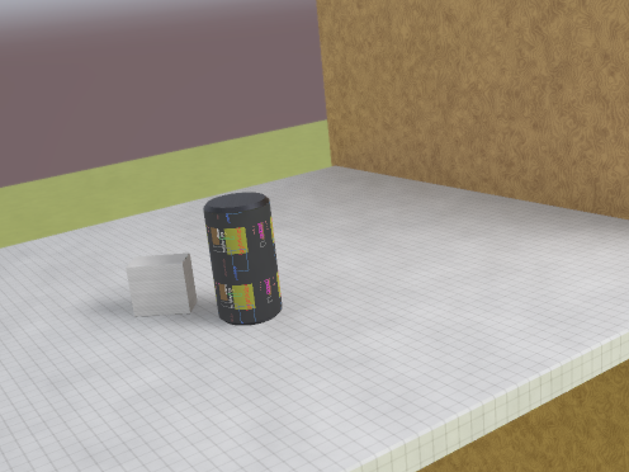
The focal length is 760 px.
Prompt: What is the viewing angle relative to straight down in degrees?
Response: About 73 deg

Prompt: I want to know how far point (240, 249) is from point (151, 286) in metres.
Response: About 0.125 m

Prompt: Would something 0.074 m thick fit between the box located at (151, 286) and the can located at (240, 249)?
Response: Nope

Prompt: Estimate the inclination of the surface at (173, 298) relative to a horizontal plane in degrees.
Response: About 90 deg

